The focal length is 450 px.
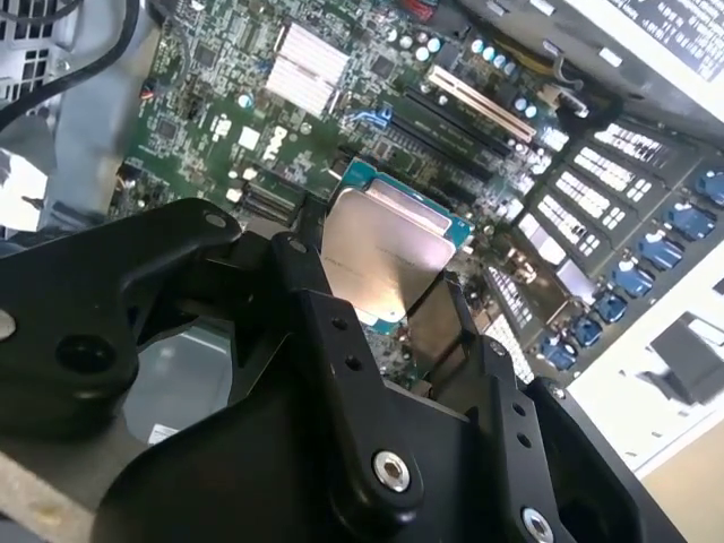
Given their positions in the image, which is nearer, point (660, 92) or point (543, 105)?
point (660, 92)

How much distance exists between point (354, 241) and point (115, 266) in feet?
0.253

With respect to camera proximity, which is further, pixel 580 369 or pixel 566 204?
pixel 566 204

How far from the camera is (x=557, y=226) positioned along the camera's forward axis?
0.310 meters

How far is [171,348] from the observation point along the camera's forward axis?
0.383 metres

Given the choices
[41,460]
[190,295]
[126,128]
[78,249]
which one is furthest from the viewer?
[126,128]

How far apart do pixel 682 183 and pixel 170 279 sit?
0.255 m

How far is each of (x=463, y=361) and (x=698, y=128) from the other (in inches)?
7.48

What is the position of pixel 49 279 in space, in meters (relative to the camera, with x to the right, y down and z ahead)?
(-0.048, 0.001, 0.068)

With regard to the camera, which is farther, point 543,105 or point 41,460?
point 543,105

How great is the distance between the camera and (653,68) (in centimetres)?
16.9

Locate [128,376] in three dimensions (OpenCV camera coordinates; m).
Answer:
(-0.032, 0.015, 0.061)

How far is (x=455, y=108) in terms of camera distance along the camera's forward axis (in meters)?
0.314

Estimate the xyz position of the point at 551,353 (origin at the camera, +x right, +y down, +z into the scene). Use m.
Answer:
(0.118, 0.051, 0.275)

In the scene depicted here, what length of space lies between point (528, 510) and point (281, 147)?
0.986 feet

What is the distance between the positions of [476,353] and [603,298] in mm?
188

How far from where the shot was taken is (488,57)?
291mm

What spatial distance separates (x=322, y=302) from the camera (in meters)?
0.092

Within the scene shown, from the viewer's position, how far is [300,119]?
317 millimetres

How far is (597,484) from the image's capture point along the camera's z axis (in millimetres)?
90

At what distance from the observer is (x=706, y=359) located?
1.038ft

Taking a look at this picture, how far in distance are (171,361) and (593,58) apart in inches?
14.24

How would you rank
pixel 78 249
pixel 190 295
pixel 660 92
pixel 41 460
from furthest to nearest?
pixel 660 92, pixel 190 295, pixel 78 249, pixel 41 460
